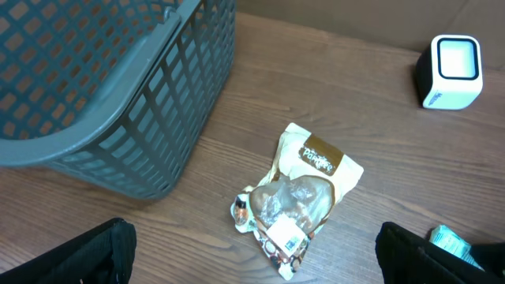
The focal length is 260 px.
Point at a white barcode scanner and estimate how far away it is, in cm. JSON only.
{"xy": [450, 64], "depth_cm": 47.3}
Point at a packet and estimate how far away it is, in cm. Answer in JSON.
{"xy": [281, 209], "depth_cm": 38.6}
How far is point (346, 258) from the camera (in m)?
0.39
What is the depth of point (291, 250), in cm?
37.2
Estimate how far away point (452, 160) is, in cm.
46.3
